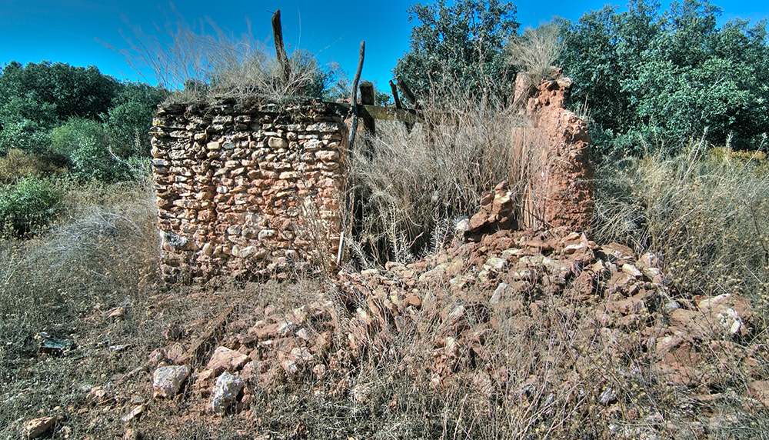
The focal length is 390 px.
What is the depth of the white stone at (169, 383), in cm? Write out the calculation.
Edges: (153, 374), (188, 374)
Real size ~ 24.6 cm
Apparent size = 188 - 153 = 35 px
Depth = focal length * real size / apparent size = 390 * 24.6 / 35 = 274.1 cm
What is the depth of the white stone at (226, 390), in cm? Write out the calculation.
Edges: (234, 374), (216, 413)
Real size ~ 27.7 cm
Apparent size = sqrt((234 - 216)**2 + (413 - 374)**2) = 43 px
Depth = focal length * real size / apparent size = 390 * 27.7 / 43 = 251.2 cm
